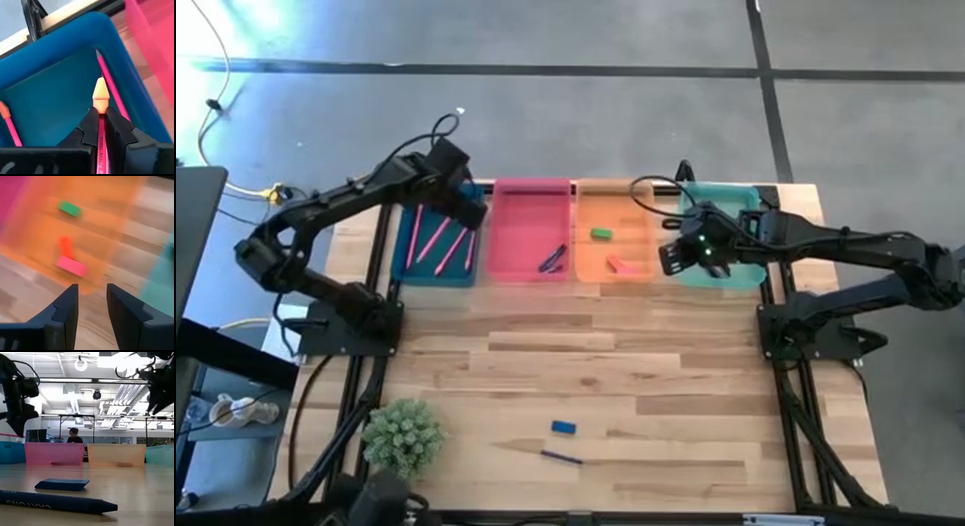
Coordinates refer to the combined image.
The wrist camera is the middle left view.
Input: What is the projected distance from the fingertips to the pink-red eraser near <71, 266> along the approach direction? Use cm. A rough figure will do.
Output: 17cm
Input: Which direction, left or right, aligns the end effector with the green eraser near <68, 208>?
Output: left
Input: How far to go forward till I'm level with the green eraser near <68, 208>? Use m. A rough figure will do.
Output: 0.23m
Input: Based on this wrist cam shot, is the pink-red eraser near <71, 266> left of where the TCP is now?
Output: yes
